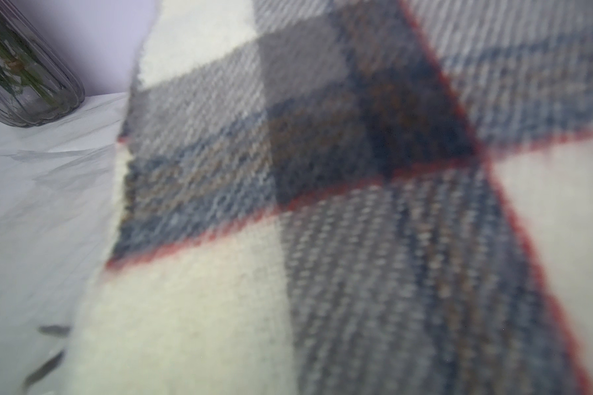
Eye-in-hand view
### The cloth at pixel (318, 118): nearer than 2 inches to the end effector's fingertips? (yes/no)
No.

